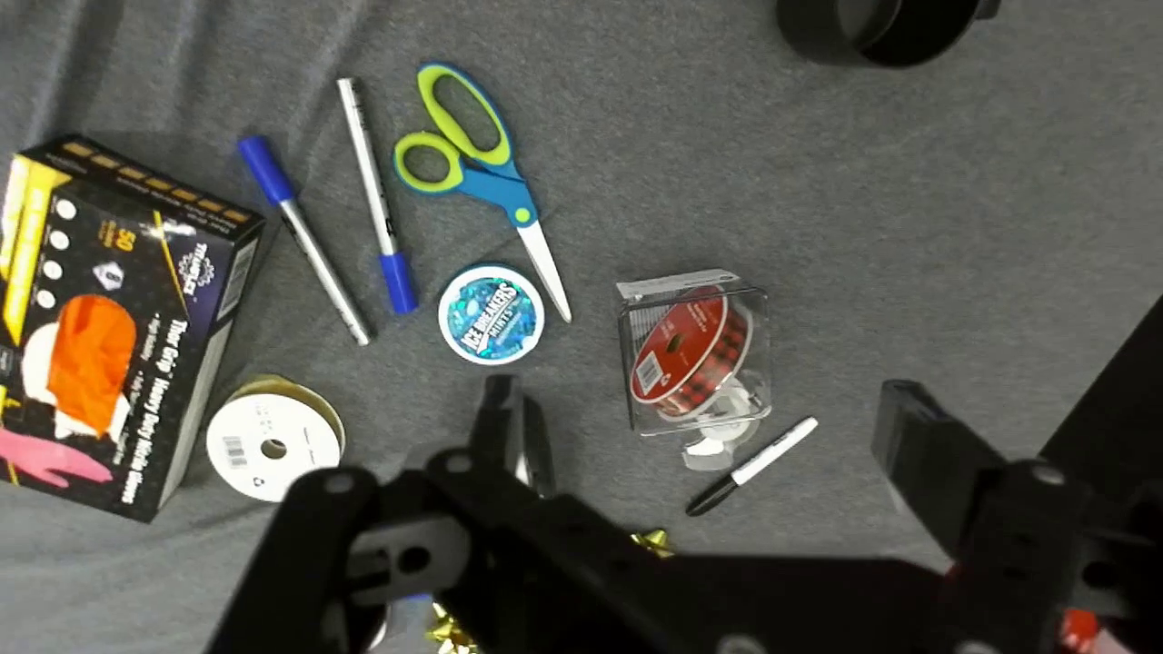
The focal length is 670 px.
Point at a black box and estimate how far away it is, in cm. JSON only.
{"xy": [154, 253], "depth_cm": 42.3}
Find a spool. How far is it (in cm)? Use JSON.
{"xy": [684, 351], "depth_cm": 45.1}
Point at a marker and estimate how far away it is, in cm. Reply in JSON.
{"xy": [771, 452], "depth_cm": 57.6}
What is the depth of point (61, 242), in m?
0.417
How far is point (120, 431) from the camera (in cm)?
46.3
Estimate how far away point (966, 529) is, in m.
0.127
